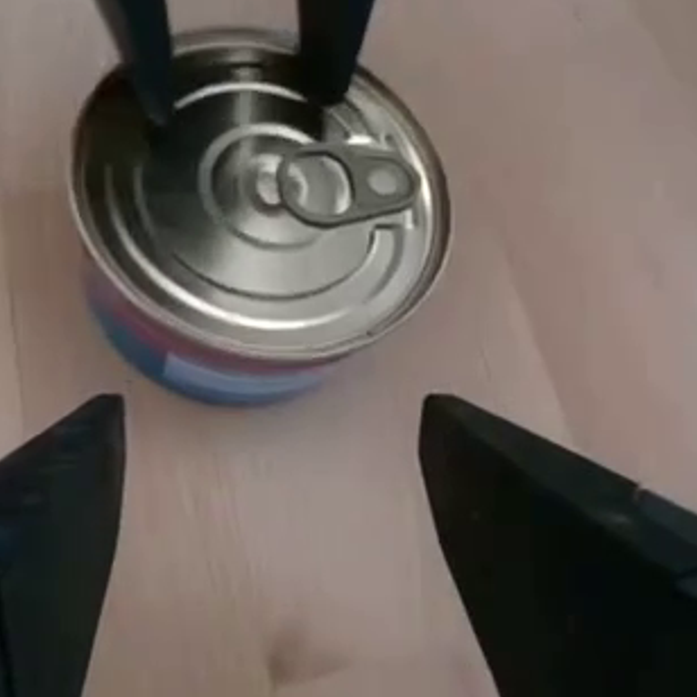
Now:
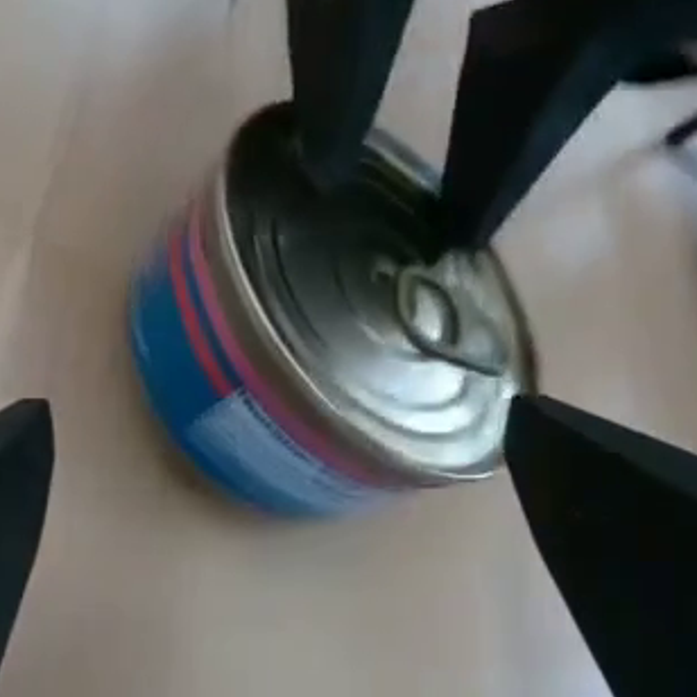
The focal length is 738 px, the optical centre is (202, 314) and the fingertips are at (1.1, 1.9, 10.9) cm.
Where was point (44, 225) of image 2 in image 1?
[3, 181]
